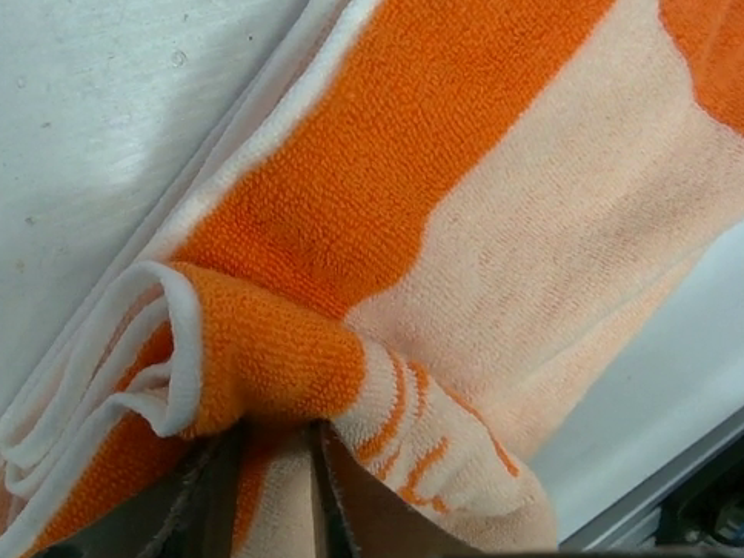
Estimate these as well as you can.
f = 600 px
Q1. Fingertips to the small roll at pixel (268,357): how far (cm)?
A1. 3.2 cm.

